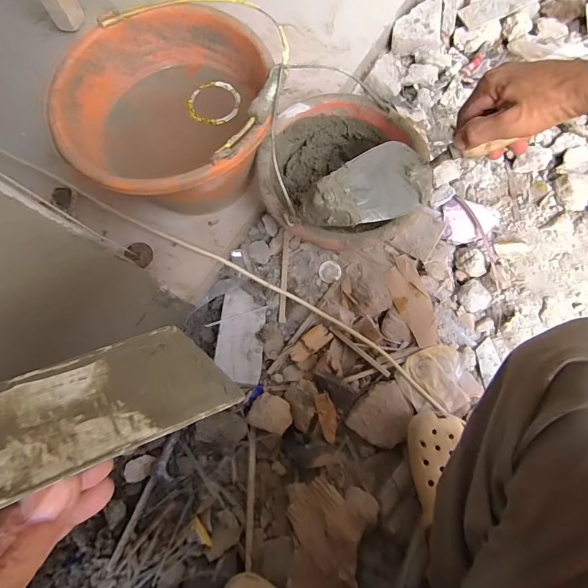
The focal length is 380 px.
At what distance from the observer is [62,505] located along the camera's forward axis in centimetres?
16.4

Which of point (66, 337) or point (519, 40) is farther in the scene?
point (519, 40)

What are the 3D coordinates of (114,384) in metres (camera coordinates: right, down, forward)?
(-0.087, 0.042, 0.196)

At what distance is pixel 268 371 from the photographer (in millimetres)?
647

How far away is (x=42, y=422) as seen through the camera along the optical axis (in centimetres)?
17.3

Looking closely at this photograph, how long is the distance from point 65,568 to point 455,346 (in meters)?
0.671

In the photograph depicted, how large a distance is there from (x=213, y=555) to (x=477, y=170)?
759 millimetres

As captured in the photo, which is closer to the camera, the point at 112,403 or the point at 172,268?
the point at 112,403

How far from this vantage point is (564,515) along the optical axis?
0.842 ft

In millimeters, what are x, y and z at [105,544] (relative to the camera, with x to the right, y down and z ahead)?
(-265, 349, 598)

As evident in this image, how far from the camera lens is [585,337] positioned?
246mm

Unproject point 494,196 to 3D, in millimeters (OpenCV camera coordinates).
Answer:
(374, -184, 674)

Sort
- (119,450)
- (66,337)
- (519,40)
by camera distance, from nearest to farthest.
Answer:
1. (119,450)
2. (66,337)
3. (519,40)

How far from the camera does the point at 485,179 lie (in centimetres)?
68.4

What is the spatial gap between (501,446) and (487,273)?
1.375 ft

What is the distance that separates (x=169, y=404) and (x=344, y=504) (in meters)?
0.475

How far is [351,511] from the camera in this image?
57.1 cm

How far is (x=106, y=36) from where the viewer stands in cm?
48.4

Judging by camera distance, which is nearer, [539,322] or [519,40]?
[539,322]

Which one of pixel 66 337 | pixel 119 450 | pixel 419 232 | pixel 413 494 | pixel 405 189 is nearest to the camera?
pixel 119 450

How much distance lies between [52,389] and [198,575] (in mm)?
515

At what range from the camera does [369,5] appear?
72.1 cm

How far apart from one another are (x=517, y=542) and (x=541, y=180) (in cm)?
60.8
